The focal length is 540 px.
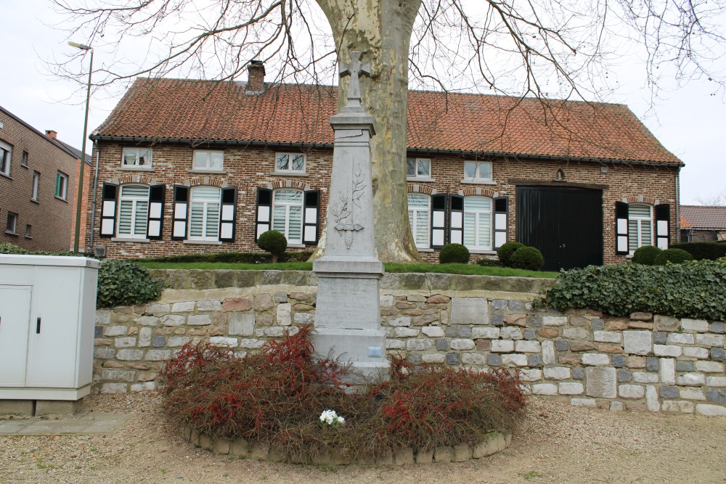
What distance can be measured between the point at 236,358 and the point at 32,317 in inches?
84.8

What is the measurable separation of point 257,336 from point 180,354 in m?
1.44

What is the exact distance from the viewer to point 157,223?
18641 mm

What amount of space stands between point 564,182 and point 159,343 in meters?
16.3

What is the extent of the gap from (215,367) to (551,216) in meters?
16.4

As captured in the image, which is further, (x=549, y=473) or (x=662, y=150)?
(x=662, y=150)

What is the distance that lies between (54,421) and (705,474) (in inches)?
243

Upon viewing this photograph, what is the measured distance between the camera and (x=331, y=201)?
5703mm

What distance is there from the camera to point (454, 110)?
69.9ft

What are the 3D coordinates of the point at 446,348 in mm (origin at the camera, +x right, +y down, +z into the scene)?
(1079, 1385, 7016)

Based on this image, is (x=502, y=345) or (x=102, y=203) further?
(x=102, y=203)

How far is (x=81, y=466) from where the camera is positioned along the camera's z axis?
441cm

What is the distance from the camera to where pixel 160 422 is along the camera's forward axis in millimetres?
5512

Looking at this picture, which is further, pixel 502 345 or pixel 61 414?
pixel 502 345

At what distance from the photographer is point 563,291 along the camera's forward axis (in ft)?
23.2

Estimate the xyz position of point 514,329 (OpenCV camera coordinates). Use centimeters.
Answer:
(197, 114, 704)

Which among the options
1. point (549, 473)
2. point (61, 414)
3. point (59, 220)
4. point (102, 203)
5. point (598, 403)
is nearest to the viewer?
point (549, 473)

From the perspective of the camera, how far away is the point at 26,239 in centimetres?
2431

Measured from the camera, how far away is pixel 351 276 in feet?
18.0

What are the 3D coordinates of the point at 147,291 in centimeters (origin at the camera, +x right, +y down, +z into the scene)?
(-281, 64, 703)

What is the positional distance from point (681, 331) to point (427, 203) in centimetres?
1289

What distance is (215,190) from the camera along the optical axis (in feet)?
62.1

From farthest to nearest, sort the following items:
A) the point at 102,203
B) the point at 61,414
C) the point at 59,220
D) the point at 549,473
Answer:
the point at 59,220 → the point at 102,203 → the point at 61,414 → the point at 549,473
